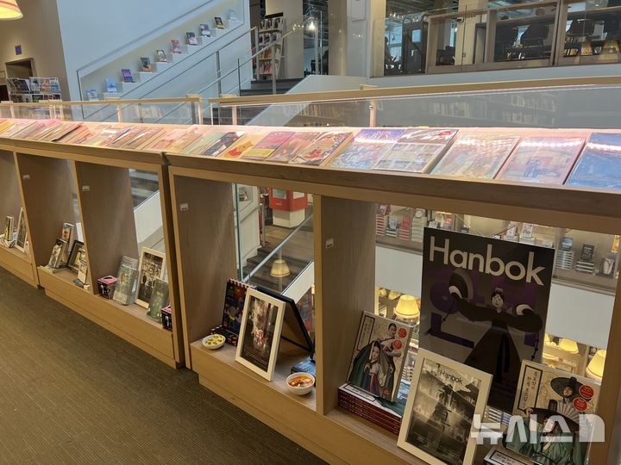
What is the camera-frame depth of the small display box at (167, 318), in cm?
246.7
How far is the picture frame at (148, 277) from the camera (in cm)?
276.2
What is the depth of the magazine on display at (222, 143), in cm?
205.7
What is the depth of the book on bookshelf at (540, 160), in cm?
121.9
